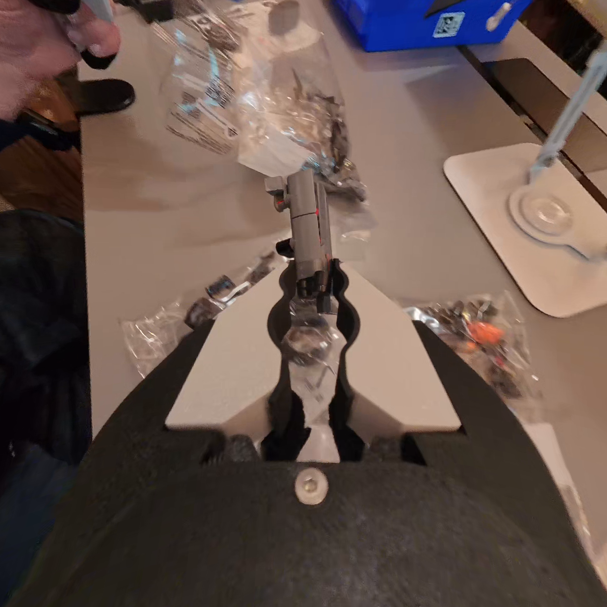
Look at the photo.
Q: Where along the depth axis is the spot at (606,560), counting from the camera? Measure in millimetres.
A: It's about 203 millimetres away.
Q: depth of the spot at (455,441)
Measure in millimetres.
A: About 61 millimetres.
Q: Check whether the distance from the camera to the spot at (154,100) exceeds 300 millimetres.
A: Yep.
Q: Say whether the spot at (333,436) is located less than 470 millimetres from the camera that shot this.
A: Yep.
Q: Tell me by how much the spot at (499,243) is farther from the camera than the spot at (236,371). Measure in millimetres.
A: Around 224 millimetres, I think.
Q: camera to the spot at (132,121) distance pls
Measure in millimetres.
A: About 348 millimetres.
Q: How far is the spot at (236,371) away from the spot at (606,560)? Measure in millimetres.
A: Just about 317 millimetres.
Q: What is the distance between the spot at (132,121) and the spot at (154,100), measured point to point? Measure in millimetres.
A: Best guess: 47 millimetres.
